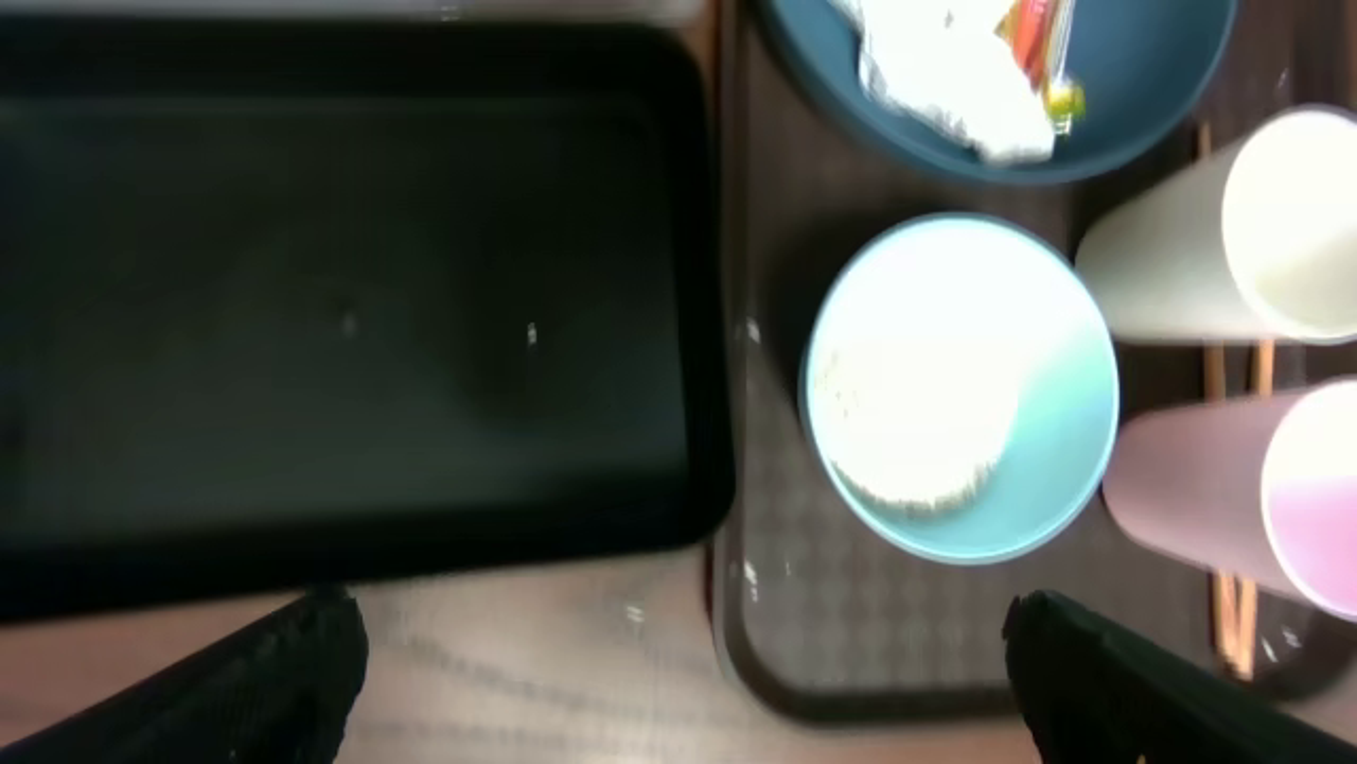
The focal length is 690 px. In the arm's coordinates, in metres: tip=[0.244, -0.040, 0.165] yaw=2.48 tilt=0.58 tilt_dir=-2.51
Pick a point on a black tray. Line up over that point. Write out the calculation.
Black tray: at (365, 351)
Spot straight below the gripper: (601, 513)
Error right in the image ≈ -0.087 m
Error up in the image ≈ 0.060 m
Image right, in the arm's axes = (cos(yaw), sin(yaw)) = (cos(2.48), sin(2.48)) = (-0.789, 0.614)
Image up, in the arm's axes = (-sin(yaw), cos(yaw)) = (-0.614, -0.789)
Move = error right × image right + error up × image up = -0.087 × (-0.789, 0.614) + 0.060 × (-0.614, -0.789) = (0.032, -0.101) m
Target = tip + move = (0.244, -0.040) + (0.032, -0.101) = (0.276, -0.141) m
Length of the move = √(0.032² + (-0.101)²) = 0.106 m
Lined up before moving (within 0.02 m)? 0.106 ≥ 0.02, so no
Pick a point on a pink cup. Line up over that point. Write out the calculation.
Pink cup: at (1232, 474)
Spot straight below the gripper: (601, 513)
Error right in the image ≈ 0.206 m
Error up in the image ≈ 0.017 m
Image right, in the arm's axes = (cos(yaw), sin(yaw)) = (cos(2.48), sin(2.48)) = (-0.789, 0.614)
Image up, in the arm's axes = (-sin(yaw), cos(yaw)) = (-0.614, -0.789)
Move = error right × image right + error up × image up = 0.206 × (-0.789, 0.614) + 0.017 × (-0.614, -0.789) = (-0.173, 0.113) m
Target = tip + move = (0.244, -0.040) + (-0.173, 0.113) = (0.071, 0.073) m
Length of the move = √((-0.173)² + 0.113²) = 0.207 m
Lined up before moving (within 0.02 m)? 0.207 ≥ 0.02, so no
